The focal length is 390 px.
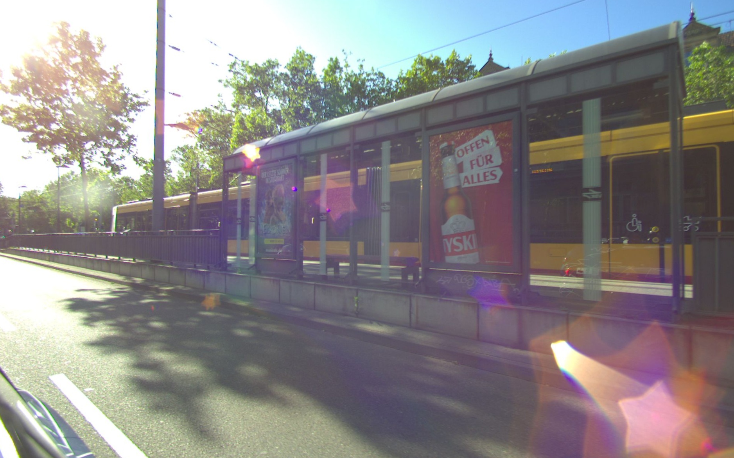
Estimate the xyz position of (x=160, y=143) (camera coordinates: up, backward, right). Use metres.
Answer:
(2.61, -12.06, -6.44)

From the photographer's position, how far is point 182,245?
1036cm

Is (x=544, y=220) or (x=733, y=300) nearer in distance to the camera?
(x=733, y=300)

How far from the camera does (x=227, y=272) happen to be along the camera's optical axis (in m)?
8.51

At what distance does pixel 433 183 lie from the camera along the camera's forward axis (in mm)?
5301

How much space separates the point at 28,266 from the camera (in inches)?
692

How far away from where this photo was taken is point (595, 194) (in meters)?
4.11

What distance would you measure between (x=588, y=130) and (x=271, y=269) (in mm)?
5925

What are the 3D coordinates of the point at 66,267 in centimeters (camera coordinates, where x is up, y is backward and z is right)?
(-152, -1590, -1238)

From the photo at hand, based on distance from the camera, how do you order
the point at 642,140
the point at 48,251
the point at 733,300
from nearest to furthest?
the point at 733,300 → the point at 642,140 → the point at 48,251

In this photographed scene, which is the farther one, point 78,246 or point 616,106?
point 78,246

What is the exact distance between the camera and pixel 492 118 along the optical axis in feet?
15.8

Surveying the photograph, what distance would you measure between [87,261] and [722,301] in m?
18.8

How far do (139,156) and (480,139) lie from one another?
63.7 feet

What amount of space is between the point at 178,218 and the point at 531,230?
18281 millimetres

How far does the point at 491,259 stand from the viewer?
4753mm

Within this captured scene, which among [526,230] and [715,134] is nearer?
[526,230]

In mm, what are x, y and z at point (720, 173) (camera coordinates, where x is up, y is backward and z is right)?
(865, -6277, 5622)

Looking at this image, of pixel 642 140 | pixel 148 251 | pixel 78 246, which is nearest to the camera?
pixel 642 140

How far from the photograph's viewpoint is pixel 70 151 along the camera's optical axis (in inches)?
724

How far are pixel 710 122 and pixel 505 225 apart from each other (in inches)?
180

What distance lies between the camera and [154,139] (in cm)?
1213

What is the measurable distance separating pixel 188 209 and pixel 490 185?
16921 millimetres
